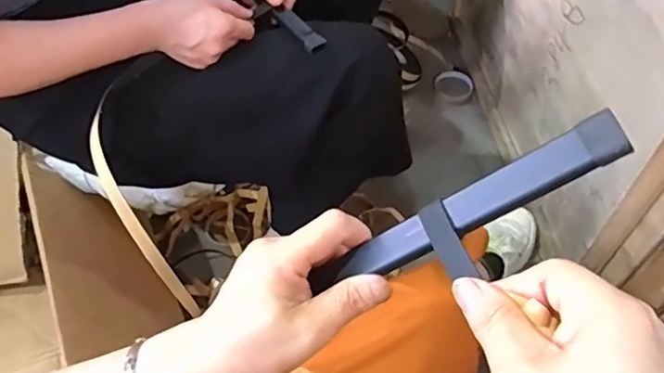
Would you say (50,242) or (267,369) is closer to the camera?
(267,369)

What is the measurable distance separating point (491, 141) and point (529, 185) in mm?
883

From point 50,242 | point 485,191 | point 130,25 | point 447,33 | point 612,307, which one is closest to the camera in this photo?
point 612,307

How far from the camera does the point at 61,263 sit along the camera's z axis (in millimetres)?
704

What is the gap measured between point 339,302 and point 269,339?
41 millimetres

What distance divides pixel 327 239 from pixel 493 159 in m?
0.87

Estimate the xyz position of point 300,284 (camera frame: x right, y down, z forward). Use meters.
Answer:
(-0.017, 0.052, 0.300)

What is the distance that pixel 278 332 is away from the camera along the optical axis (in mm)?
290

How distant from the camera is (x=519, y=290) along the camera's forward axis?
249 millimetres

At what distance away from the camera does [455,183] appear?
1.14 meters

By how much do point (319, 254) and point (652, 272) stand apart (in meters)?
0.58

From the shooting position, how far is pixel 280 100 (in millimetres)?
650

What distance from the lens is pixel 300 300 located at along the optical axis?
29.9 centimetres

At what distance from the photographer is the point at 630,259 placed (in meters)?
0.73

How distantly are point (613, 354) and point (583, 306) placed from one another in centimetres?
2.4

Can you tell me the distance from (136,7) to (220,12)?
0.09 m

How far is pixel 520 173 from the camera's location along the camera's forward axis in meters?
0.27

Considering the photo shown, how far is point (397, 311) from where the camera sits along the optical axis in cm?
52.6

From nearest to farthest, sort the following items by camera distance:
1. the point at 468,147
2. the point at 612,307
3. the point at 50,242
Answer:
the point at 612,307
the point at 50,242
the point at 468,147

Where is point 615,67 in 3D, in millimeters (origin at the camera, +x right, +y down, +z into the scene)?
(349, -147, 690)

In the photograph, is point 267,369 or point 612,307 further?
point 267,369

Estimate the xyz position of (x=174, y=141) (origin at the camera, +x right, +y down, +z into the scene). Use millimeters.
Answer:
(-189, -54, 675)

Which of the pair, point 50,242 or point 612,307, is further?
point 50,242
